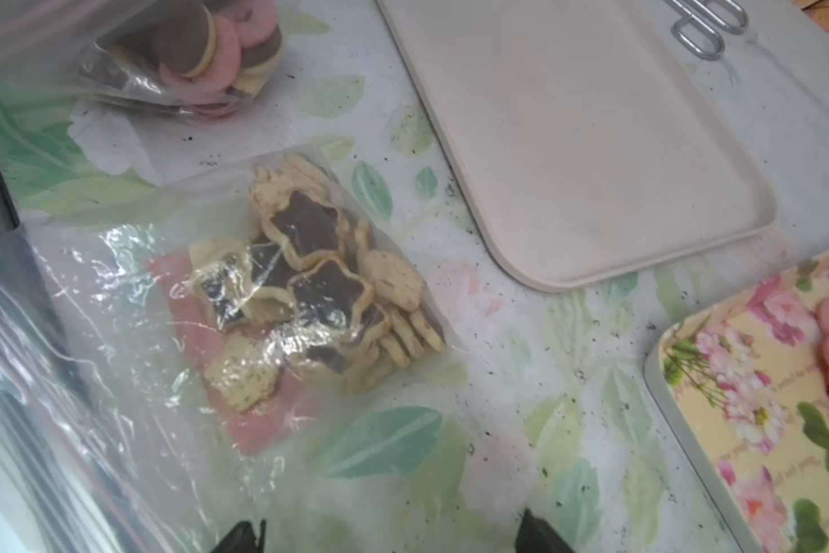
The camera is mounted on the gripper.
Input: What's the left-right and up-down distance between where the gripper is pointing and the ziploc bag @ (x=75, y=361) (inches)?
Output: 4.9 left / 0.3 up
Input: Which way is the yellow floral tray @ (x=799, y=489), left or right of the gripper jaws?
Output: right
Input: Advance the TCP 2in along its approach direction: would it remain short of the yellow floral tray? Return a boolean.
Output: True
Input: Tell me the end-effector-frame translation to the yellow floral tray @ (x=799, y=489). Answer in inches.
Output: 7.9 right / 2.6 down / 2.8 forward
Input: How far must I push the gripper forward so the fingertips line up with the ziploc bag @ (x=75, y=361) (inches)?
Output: 2.4
